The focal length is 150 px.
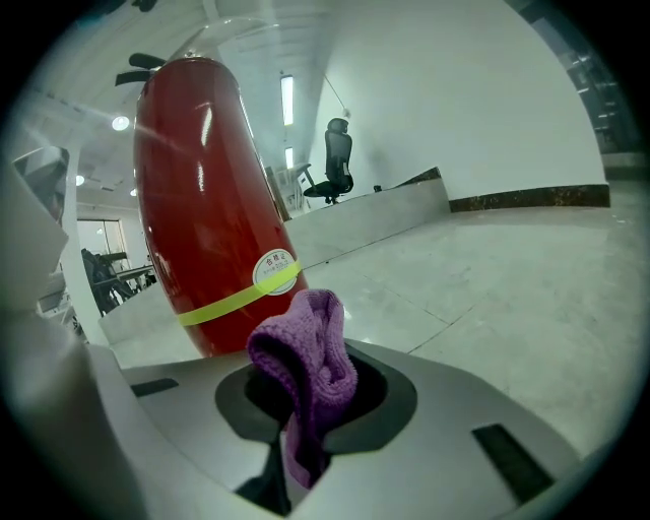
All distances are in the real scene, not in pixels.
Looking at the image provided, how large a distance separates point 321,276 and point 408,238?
47.2cm

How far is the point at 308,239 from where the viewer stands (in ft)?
2.696

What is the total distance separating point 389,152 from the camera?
128.1 cm

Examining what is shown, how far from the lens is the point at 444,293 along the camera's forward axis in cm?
22.9

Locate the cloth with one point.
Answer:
[304, 371]

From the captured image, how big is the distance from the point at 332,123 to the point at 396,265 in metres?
1.771

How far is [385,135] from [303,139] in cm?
344.3

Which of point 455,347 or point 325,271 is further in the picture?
point 325,271

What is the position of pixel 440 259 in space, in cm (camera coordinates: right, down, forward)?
(31.8, -1.0, 35.3)

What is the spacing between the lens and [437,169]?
0.891 meters

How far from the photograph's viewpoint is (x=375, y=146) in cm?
142.7

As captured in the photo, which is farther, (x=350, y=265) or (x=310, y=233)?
(x=310, y=233)

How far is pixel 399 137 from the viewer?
3.485 ft

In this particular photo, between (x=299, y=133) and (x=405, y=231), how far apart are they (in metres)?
4.118

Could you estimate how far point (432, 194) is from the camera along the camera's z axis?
89.1 centimetres

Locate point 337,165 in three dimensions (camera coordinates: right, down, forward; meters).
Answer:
(0.181, -1.111, 1.560)

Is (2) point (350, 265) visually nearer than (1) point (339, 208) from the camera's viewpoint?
Yes

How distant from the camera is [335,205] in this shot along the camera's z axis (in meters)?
0.810
